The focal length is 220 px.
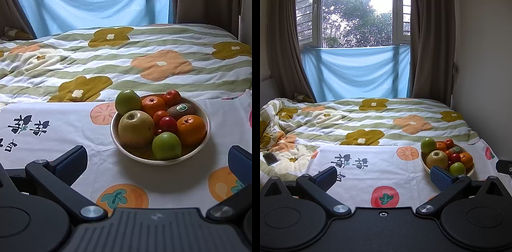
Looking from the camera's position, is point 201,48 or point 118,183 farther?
point 201,48

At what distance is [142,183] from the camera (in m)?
0.384

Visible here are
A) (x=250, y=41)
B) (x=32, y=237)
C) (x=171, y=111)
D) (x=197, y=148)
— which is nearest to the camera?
(x=32, y=237)

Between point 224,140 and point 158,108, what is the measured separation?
156mm

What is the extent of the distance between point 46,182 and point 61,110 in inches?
19.88

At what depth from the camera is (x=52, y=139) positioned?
1.601 ft

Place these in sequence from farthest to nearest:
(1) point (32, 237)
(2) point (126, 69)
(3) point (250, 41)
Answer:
(3) point (250, 41)
(2) point (126, 69)
(1) point (32, 237)

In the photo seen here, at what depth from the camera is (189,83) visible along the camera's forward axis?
88.6 centimetres

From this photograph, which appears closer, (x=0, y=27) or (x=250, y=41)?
(x=250, y=41)

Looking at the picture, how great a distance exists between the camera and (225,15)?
1346 millimetres

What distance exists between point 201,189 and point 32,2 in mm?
1885

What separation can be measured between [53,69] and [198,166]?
0.979 meters

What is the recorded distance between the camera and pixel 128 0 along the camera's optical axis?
1513mm

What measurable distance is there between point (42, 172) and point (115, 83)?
86.9cm

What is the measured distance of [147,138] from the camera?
407mm

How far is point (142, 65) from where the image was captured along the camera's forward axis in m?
1.013

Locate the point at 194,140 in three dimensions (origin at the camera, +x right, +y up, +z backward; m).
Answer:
(0.124, -0.028, -0.391)

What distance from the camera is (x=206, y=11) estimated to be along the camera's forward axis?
1368 millimetres

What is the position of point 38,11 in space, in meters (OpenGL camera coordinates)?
(-0.775, 0.931, -1.588)

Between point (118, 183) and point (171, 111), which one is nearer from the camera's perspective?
point (118, 183)

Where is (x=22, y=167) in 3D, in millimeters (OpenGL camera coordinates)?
(-227, -94, -438)

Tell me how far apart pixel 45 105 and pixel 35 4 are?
145.8 centimetres

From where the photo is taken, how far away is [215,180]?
36.2cm
